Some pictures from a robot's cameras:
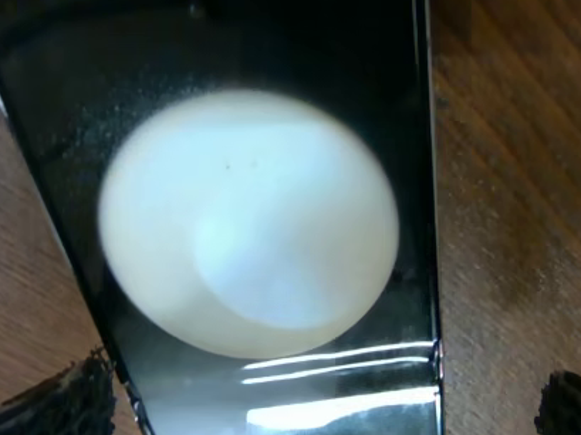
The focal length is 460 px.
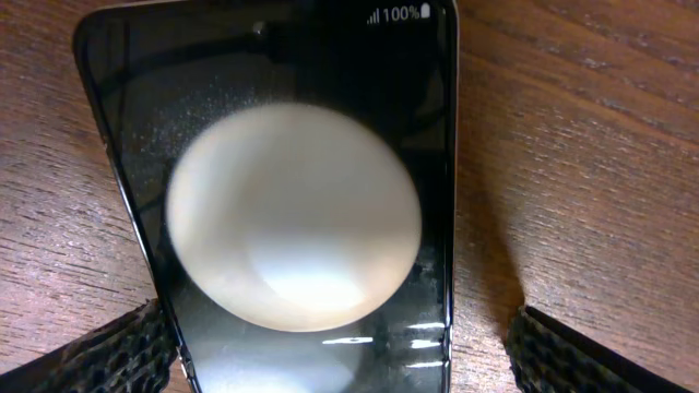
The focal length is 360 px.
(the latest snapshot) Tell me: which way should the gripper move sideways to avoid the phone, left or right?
right
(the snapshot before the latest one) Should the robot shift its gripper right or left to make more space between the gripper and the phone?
right
